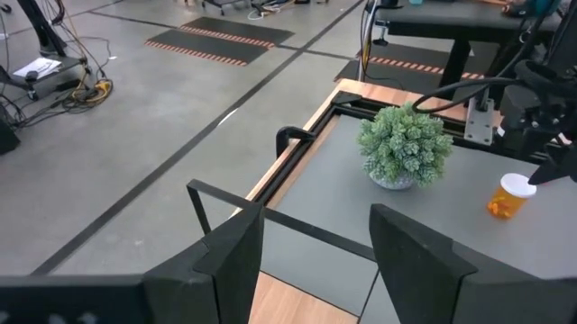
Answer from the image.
> Moving forward 67 cm along where it's aimed, does the hand stay short of the plant near (405, 144)?
no
> Would you say the plant near (405, 144) is left or right of the gripper?
right
